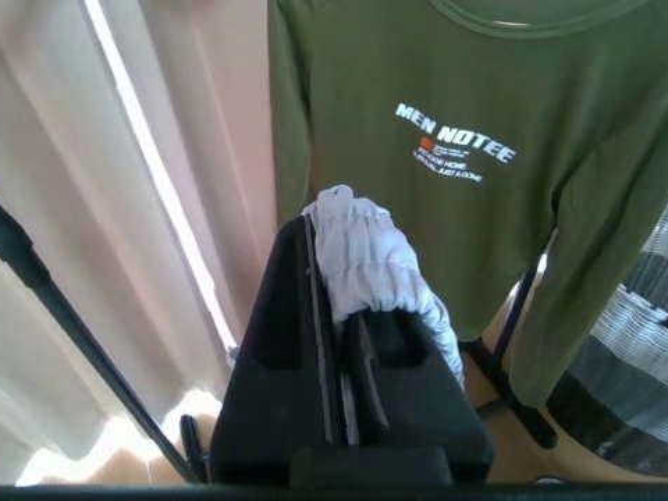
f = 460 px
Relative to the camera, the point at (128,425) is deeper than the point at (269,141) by 14.6in.
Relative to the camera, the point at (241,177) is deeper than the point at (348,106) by 5.5in.
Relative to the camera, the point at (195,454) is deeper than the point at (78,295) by 13.7in.
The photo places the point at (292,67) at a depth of 22.5in.
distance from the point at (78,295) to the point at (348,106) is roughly 20.0in
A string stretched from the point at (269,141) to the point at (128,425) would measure 31.2in.
